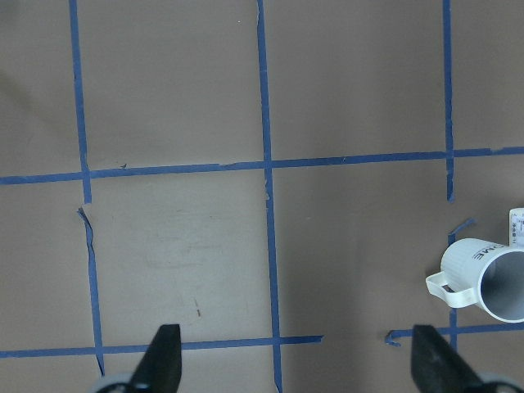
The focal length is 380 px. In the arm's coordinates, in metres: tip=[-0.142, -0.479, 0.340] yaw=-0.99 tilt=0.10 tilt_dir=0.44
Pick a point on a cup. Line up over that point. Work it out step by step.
Cup: at (490, 288)
Where the gripper would land: (272, 238)
Gap right in the image ≈ 0.283 m
Gap up in the image ≈ -0.070 m
Image right, in the arm's axes = (cos(yaw), sin(yaw)) = (cos(-0.99), sin(-0.99)) = (0.549, -0.836)
Image up, in the arm's axes = (-sin(yaw), cos(yaw)) = (0.836, 0.549)
Move = gap right × image right + gap up × image up = 0.283 × (0.549, -0.836) + (-0.070) × (0.836, 0.549) = (0.097, -0.275) m
Goal = tip + move = (-0.142, -0.479) + (0.097, -0.275) = (-0.045, -0.754) m
Distance to move = √(0.097² + (-0.275)²) = 0.292 m
Lined up already (within 0.02 m)? 0.292 ≥ 0.02, so no
